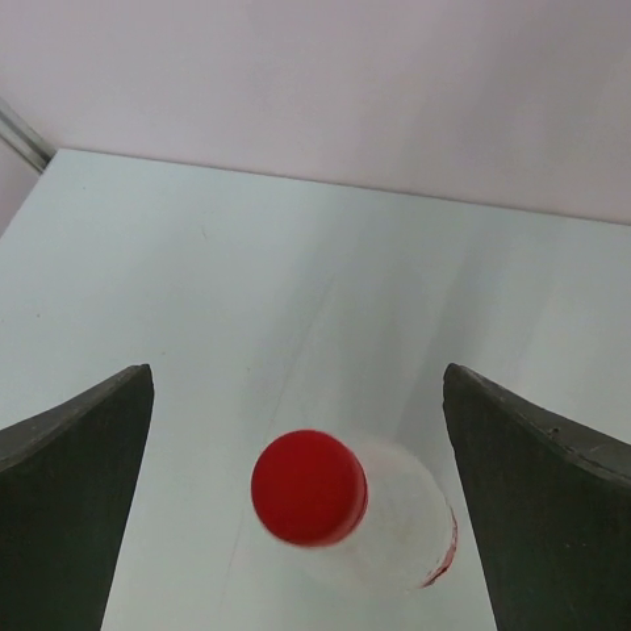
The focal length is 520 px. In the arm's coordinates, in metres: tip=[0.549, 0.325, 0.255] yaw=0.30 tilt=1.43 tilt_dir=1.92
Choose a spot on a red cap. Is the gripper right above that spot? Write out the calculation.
Red cap: at (308, 483)
Going straight down, the gripper lands at: (415, 511)
Error right in the image ≈ 0.001 m
Error up in the image ≈ -0.030 m, after correcting for the viewing angle (in raw pixels, the point is above the landing spot)
Image right, in the arm's axes = (cos(yaw), sin(yaw)) = (cos(0.30), sin(0.30)) = (0.955, 0.296)
Image up, in the arm's axes = (-sin(yaw), cos(yaw)) = (-0.296, 0.955)
Move = error right * image right + error up * image up = 0.001 * (0.955, 0.296) + (-0.030) * (-0.296, 0.955) = (0.010, -0.028) m
Goal = tip + move = (0.549, 0.325) + (0.010, -0.028) = (0.559, 0.297) m
Distance to move = sqrt(0.010^2 + (-0.028)^2) = 0.030 m
Lined up (within 0.02 m)? 0.030 >= 0.02, so no
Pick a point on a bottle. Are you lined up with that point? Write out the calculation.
Bottle: at (327, 509)
Going straight down, the gripper lands at: (415, 511)
Error right in the image ≈ 0.006 m, after correcting for the viewing angle (in raw pixels, the point is left of the landing spot)
Error up in the image ≈ -0.037 m
Image right, in the arm's axes = (cos(yaw), sin(yaw)) = (cos(0.30), sin(0.30)) = (0.955, 0.296)
Image up, in the arm's axes = (-sin(yaw), cos(yaw)) = (-0.296, 0.955)
Move = error right * image right + error up * image up = 0.006 * (0.955, 0.296) + (-0.037) * (-0.296, 0.955) = (0.017, -0.034) m
Goal = tip + move = (0.549, 0.325) + (0.017, -0.034) = (0.566, 0.291) m
Distance to move = sqrt(0.017^2 + (-0.034)^2) = 0.038 m
Lined up (within 0.02 m)? 0.038 >= 0.02, so no
